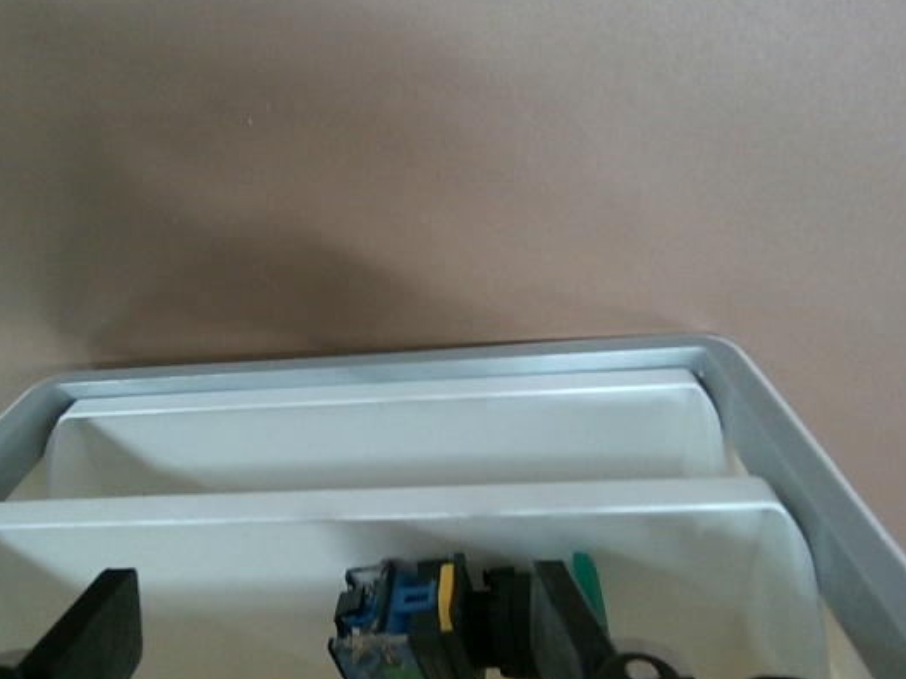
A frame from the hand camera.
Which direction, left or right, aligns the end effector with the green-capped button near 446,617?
right

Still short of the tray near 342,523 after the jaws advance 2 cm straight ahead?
Yes

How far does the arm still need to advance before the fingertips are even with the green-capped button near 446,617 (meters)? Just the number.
0.013

